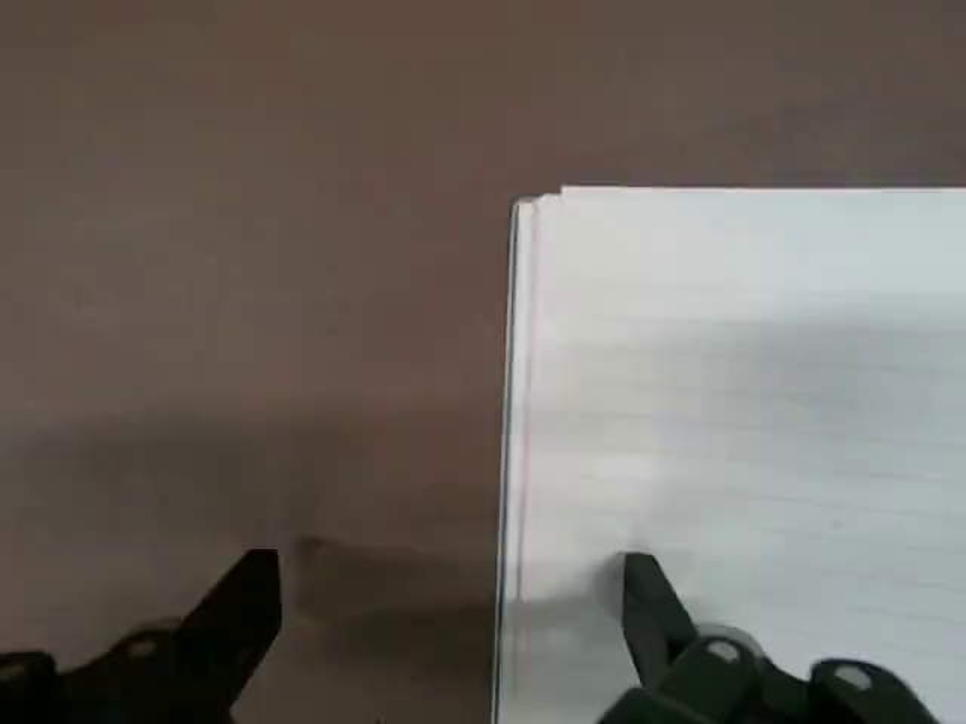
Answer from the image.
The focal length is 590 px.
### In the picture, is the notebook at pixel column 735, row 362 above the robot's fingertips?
Yes

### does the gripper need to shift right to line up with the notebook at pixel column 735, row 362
Yes

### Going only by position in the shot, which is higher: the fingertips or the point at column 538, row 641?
The fingertips

